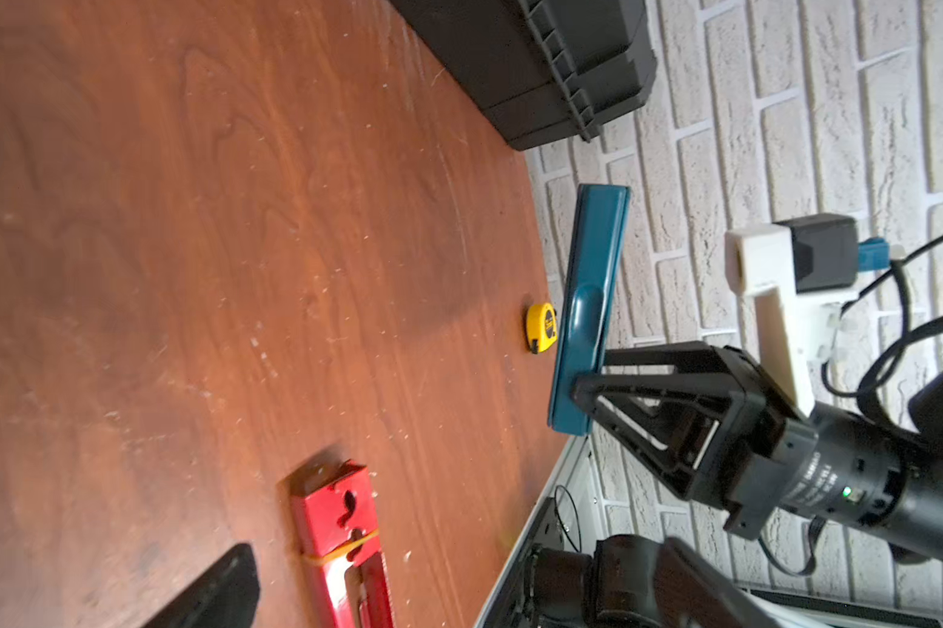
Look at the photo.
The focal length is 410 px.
### How far away from the fingertips is the black toolbox at (532, 19)?
[A] 15 inches
[B] 9 inches
[A] 15 inches

### How far away from the fingertips is the yellow tape measure at (540, 314)?
[A] 5 inches
[B] 9 inches
[C] 2 inches
[D] 17 inches
[D] 17 inches

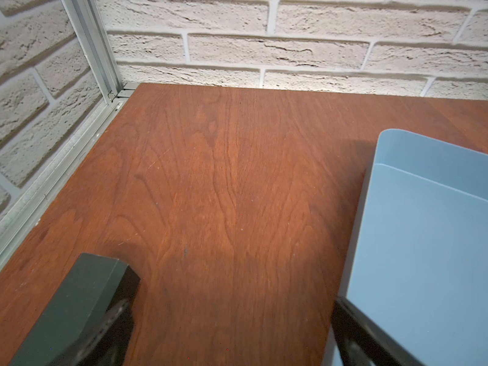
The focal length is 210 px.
### How far away from the fingertips is the shallow light blue plastic tray at (437, 275)?
[A] 11 inches
[B] 16 inches
[C] 7 inches
[C] 7 inches

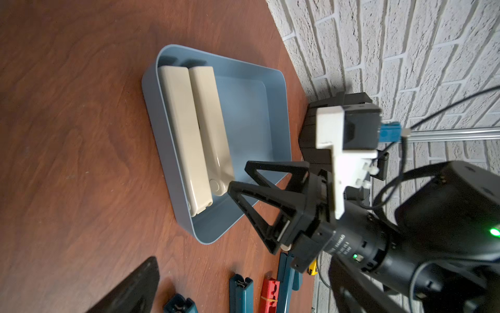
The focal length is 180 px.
### How far away from the fingertips is the shallow light blue plastic tray at (250, 85)?
[A] 17 inches
[B] 5 inches
[C] 11 inches
[D] 8 inches
[C] 11 inches

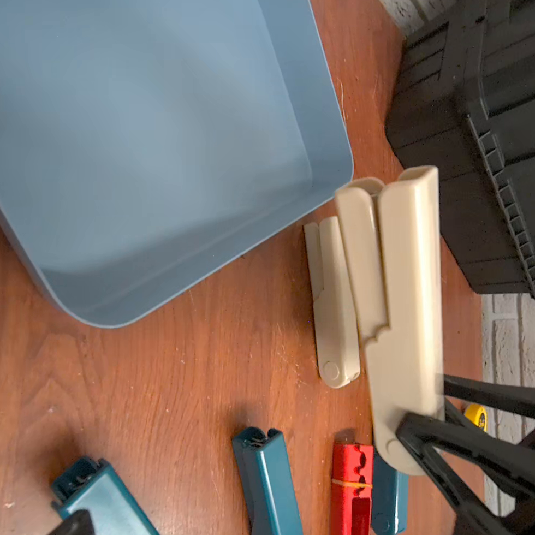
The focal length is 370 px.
### How far away from the fingertips is the shallow light blue plastic tray at (131, 99)?
[A] 14 inches
[B] 9 inches
[B] 9 inches

